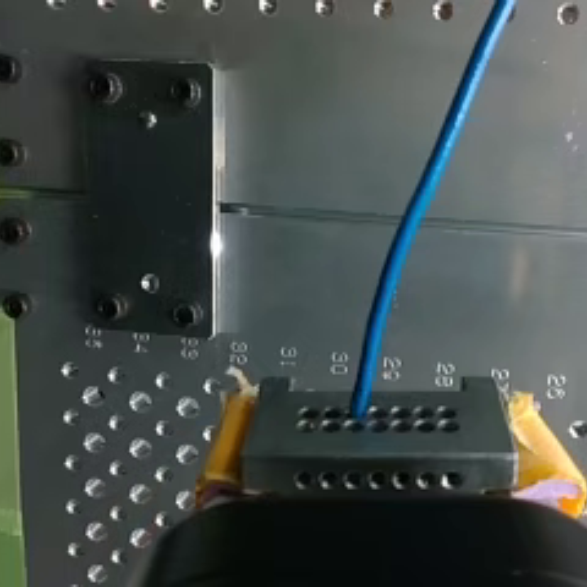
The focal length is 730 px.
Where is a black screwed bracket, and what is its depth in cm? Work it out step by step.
Position in the image: (147, 199)
Edge pixels: (149, 62), (149, 328)
Span in pixels = 328 - 62 = 266 px
Actual span ≈ 9.7 cm
Depth = focal length · actual span / span in pixels = 730 · 9.7 / 266 = 26.6 cm
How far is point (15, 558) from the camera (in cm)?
32.3
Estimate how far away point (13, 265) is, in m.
0.292
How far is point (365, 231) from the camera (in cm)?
26.5
